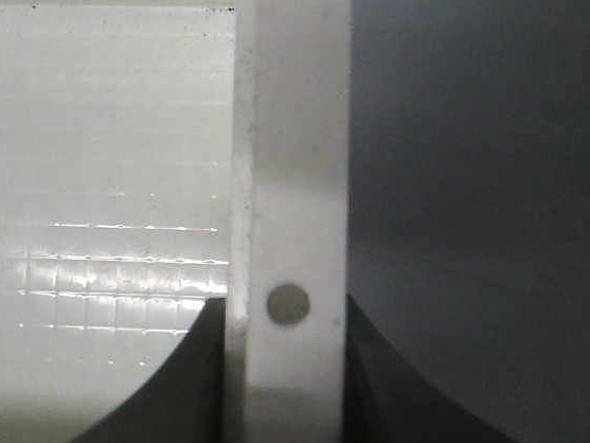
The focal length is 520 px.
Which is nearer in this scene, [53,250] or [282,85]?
[282,85]

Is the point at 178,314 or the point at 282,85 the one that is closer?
the point at 282,85

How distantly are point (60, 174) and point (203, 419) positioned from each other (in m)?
0.407

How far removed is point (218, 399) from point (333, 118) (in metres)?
0.049

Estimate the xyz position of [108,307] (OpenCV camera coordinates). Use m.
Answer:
(-0.131, 0.061, 0.366)

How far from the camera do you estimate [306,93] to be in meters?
0.085

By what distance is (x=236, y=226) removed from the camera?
87 mm

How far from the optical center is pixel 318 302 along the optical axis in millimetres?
83

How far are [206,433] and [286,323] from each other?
0.020m

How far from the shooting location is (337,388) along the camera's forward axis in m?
0.083

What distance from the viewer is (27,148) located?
424 mm

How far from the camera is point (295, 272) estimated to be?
0.082m

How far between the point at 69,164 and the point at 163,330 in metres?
0.157

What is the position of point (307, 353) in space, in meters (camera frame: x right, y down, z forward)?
(0.002, 0.021, 0.083)

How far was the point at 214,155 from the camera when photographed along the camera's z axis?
41.6 centimetres

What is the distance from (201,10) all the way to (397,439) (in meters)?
0.422

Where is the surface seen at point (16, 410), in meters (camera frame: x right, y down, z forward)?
(-0.195, 0.133, 0.369)

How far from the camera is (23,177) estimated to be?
1.428 feet

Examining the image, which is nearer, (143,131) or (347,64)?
(347,64)

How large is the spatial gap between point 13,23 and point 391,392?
1.490 ft

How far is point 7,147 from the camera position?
16.66 inches
